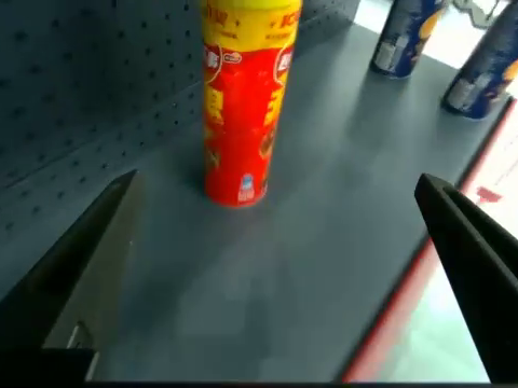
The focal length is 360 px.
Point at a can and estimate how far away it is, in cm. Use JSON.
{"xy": [400, 53], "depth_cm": 49.5}
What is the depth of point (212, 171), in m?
0.324
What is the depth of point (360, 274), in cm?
32.2
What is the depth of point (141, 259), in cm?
31.9
